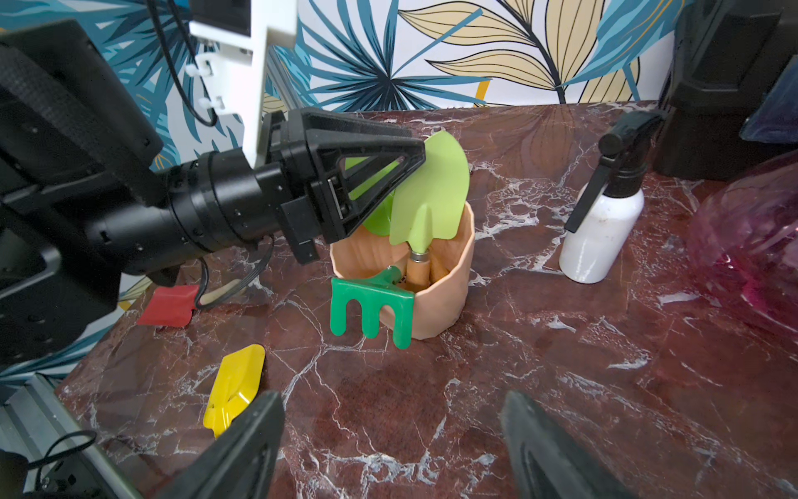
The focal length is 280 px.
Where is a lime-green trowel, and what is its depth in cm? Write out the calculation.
Location: (432, 190)
Edge pixels: (406, 277), (449, 133)
Span in the image = √((449 - 406)² + (277 - 133)²) = 150 px
Actual span ≈ 13.0 cm
Distance = focal length · actual span / span in the image = 280 · 13.0 / 150 = 24.3 cm
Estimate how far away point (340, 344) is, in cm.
34.5
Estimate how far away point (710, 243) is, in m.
0.247
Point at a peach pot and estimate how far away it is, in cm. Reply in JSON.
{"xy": [449, 294], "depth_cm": 24.0}
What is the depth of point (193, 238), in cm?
17.4
